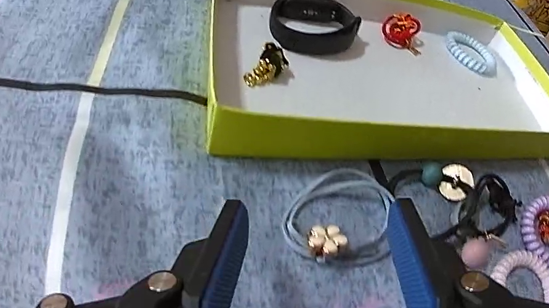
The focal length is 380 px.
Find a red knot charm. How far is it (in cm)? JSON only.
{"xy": [402, 30], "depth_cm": 29.8}
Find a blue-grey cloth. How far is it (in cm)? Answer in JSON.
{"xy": [14, 156], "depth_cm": 13.4}
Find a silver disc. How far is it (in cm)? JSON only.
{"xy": [458, 184], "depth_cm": 20.1}
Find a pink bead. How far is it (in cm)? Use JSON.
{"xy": [474, 251], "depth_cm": 17.3}
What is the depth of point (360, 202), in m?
0.185
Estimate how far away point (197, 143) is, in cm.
17.8
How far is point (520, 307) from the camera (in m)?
0.069
